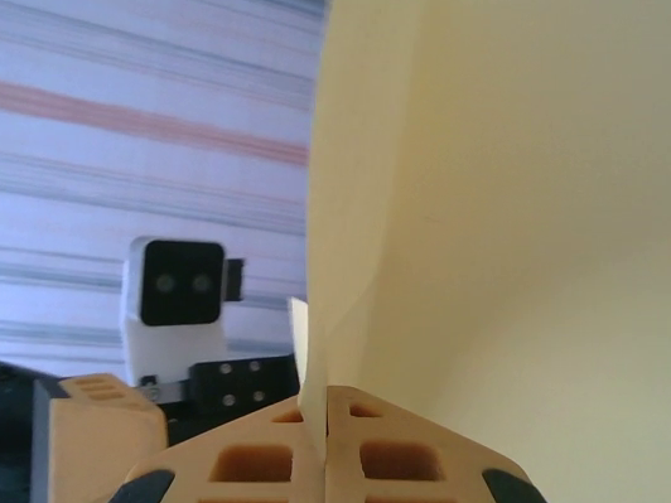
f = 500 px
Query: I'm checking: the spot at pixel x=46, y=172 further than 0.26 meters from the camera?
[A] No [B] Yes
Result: B
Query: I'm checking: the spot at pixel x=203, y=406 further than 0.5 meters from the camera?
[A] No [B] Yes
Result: A
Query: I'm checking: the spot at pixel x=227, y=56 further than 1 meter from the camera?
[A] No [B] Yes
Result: A
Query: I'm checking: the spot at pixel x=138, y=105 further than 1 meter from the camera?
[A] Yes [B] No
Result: B
